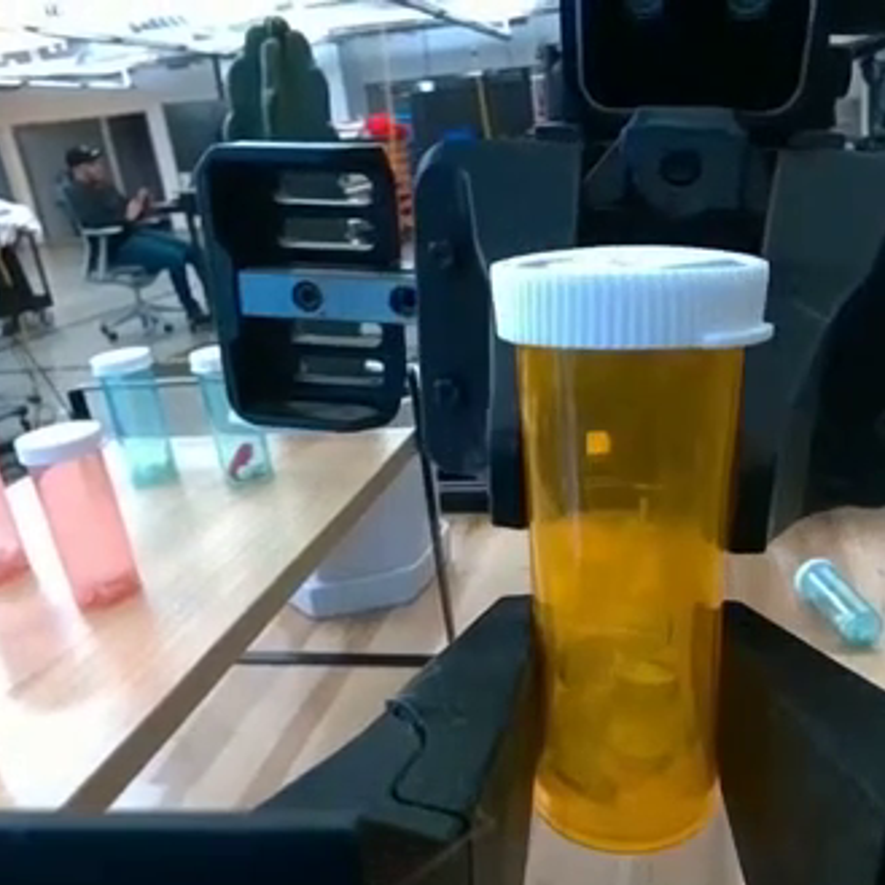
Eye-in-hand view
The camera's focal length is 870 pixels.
Prompt: How long is the pink bottle near <57, 447>, as best you can tell?
Response: 6.4 centimeters.

Prompt: the pink bottle near <57, 447>, width
Response: 2.2 centimeters.

Prompt: How far into the scene is the white cap near <614, 297>, counting from the camera?
Response: 7.6 centimeters.

Prompt: Tell me the distance from the viewpoint to the pink bottle near <57, 447>.
Response: 28.4 centimeters.

